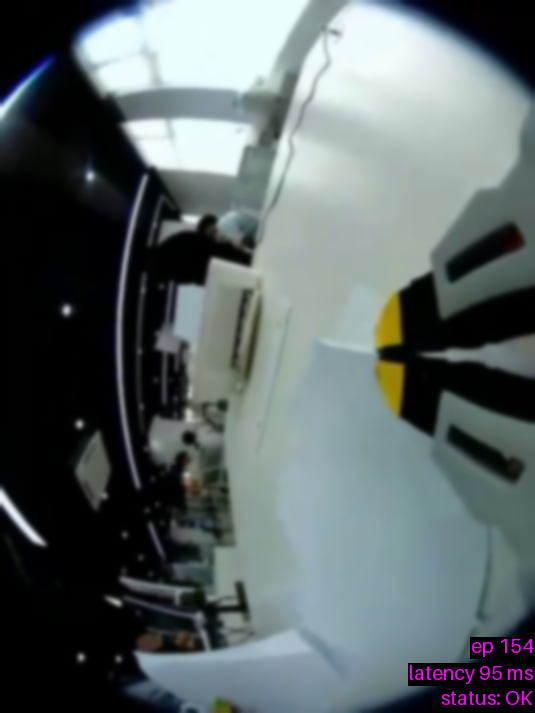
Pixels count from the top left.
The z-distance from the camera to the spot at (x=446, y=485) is 0.077 meters.
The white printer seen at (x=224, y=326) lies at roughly 0.669 meters from the camera.
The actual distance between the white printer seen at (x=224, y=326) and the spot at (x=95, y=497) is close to 3.526 meters.
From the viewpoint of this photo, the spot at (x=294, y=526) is 0.234 meters away.
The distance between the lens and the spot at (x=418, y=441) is 0.104 meters.
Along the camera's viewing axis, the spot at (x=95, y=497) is 2.176 meters out.
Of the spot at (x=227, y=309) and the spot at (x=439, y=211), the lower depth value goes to the spot at (x=439, y=211).
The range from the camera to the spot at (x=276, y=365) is 0.394 meters.
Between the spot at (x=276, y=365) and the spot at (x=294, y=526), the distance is 0.252 meters.
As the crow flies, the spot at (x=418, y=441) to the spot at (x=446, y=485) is 0.032 meters.
